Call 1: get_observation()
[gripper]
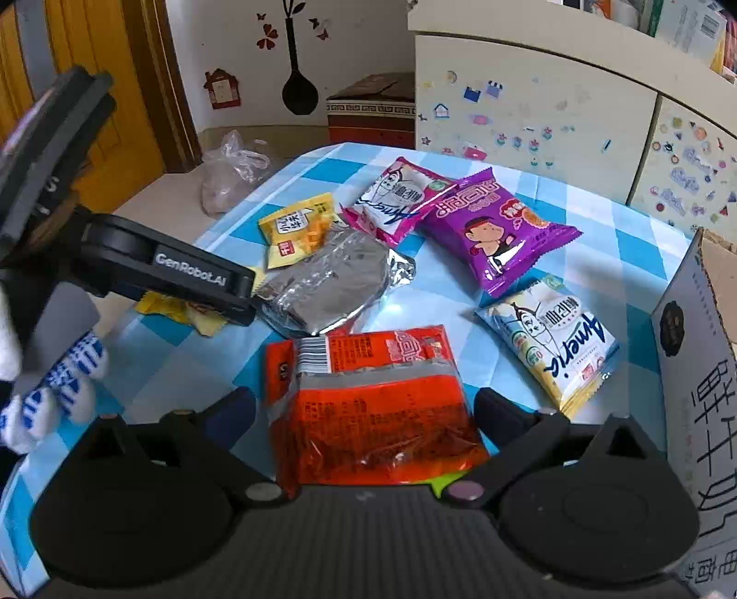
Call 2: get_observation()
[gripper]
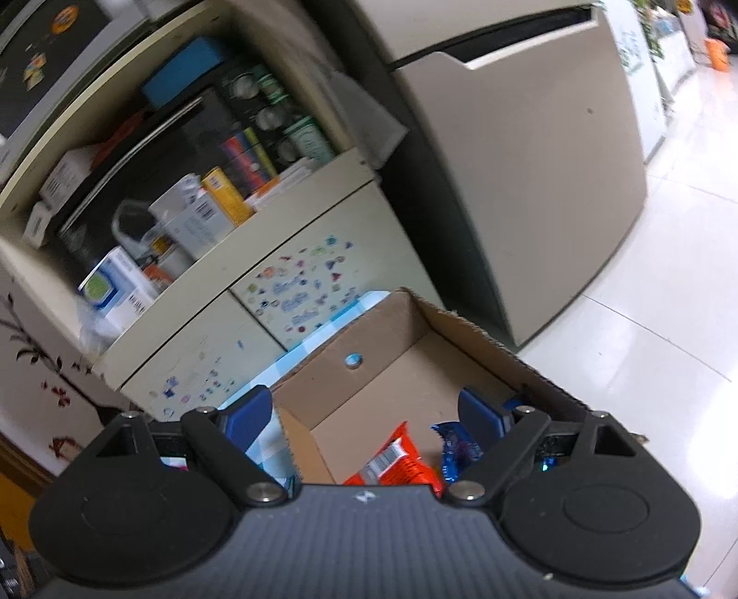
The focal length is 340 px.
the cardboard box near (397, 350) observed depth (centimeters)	38
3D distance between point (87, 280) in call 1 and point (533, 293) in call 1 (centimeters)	24
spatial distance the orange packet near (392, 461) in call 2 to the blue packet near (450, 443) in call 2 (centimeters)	5
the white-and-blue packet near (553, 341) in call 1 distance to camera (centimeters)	17
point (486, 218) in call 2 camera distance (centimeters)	46
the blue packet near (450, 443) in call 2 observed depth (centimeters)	24
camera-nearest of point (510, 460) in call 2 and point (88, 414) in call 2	point (510, 460) in call 2
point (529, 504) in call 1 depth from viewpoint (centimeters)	5
